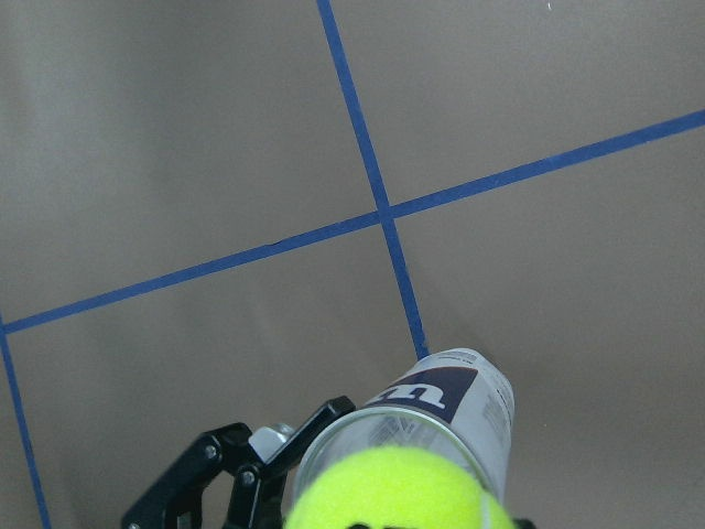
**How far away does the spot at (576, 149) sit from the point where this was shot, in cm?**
About 35.3 centimeters

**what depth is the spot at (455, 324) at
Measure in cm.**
About 38.0 centimeters

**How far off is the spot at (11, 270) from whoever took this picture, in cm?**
About 49.4 centimeters

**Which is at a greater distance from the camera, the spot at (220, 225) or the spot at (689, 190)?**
The spot at (220, 225)

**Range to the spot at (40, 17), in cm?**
About 47.4 centimeters

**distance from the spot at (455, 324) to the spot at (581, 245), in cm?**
About 10.4 centimeters

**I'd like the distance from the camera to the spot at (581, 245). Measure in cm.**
About 35.5 centimeters

